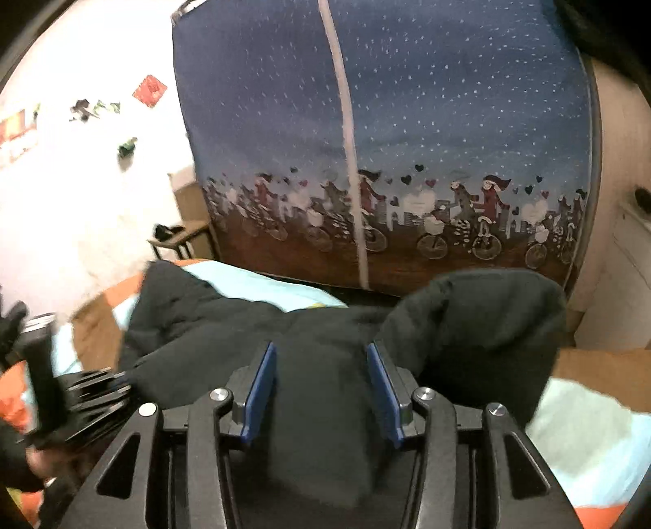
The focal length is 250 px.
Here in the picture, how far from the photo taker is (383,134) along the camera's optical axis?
563 millimetres

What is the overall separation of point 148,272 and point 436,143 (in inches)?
26.53

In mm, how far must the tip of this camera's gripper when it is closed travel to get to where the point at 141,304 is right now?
275

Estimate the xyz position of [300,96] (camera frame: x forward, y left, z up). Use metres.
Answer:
(0.588, 0.067, 0.548)

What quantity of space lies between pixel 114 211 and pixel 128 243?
305 millimetres

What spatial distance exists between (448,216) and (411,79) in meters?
0.395

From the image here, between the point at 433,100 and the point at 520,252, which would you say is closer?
the point at 433,100

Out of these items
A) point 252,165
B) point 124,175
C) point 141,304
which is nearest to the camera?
point 141,304

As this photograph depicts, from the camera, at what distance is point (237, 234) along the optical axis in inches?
41.74

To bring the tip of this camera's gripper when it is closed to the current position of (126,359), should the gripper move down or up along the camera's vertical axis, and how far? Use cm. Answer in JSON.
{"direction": "down", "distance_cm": 6.6}

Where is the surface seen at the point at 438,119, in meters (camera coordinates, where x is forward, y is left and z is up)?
(0.482, -0.293, 0.411)

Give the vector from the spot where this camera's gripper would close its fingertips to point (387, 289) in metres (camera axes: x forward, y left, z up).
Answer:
(0.721, -0.226, 0.012)

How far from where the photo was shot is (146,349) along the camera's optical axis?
0.241m

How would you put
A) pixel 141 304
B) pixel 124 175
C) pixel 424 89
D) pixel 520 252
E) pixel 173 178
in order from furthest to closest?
1. pixel 124 175
2. pixel 173 178
3. pixel 520 252
4. pixel 424 89
5. pixel 141 304

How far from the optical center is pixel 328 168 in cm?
67.9

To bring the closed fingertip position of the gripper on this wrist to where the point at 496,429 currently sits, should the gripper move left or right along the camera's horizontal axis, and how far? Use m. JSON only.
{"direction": "right", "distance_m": 0.052}

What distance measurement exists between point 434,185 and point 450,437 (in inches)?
26.15

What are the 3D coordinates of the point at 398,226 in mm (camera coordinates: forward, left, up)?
(694, -222, 162)

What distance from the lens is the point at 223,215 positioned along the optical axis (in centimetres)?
104.1

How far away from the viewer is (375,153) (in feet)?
1.966

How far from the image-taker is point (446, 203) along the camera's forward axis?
59.7 centimetres

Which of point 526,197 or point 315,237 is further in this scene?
point 315,237

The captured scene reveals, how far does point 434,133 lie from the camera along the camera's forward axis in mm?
507

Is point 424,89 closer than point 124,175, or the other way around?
point 424,89

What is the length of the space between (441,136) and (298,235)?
0.574 meters

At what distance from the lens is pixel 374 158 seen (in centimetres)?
61.0

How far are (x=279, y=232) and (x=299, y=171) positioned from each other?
26.5 cm
